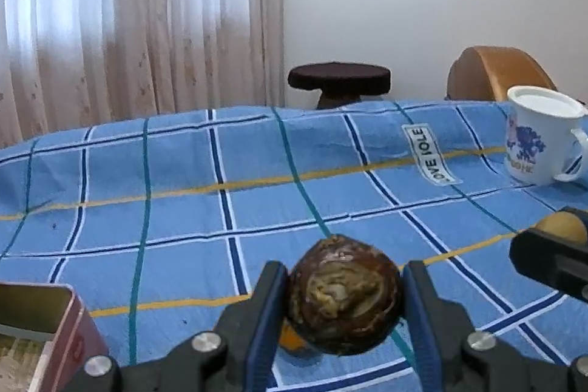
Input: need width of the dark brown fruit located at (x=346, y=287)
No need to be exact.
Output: 4 centimeters.
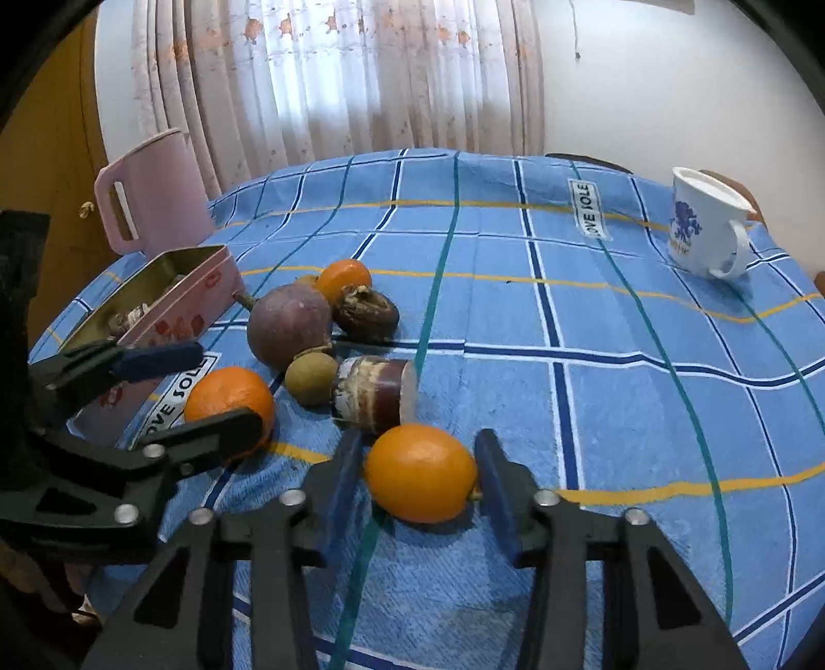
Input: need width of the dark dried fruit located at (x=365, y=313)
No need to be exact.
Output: 4 centimeters.
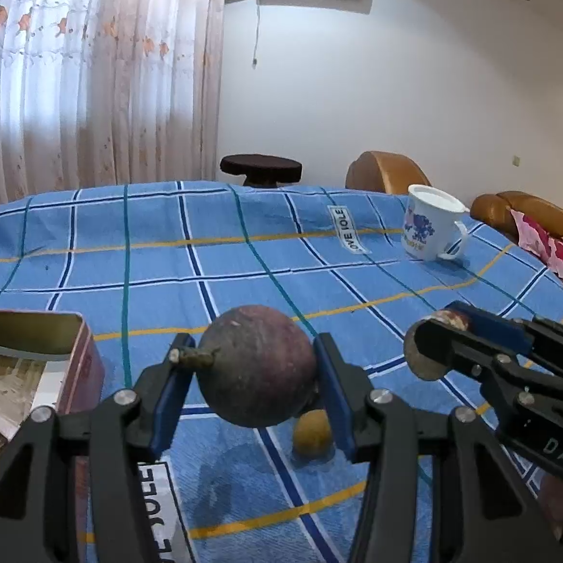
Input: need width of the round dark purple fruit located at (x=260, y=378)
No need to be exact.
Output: 4 centimeters.
